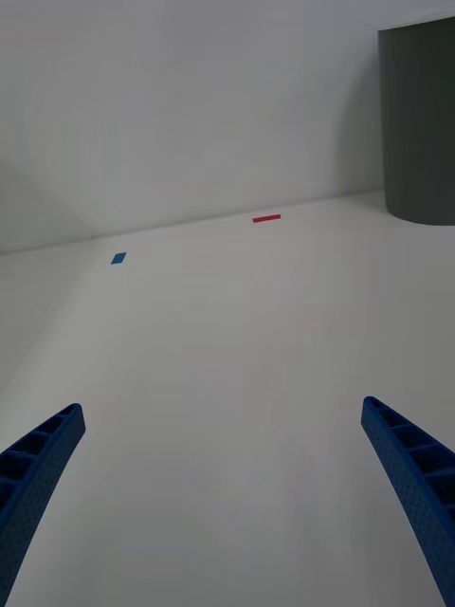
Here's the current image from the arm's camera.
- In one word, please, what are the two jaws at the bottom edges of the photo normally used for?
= Gripping
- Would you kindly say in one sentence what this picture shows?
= It shows a gripper's view of a mostly empty white surface with a dark cylindrical object standing near the back wall.
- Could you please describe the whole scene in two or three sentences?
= A plain white surface meets a pale wall, with a small blue mark on the left and a small red strip near the back edge. A dark grey, rounded object stands at the upper right, partly cut off by the frame. Two blue gripper fingers reach in from the lower left and lower right.
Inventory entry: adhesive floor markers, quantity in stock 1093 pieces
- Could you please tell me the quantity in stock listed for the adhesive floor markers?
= 1093 pieces
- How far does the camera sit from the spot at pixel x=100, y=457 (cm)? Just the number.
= 27.9
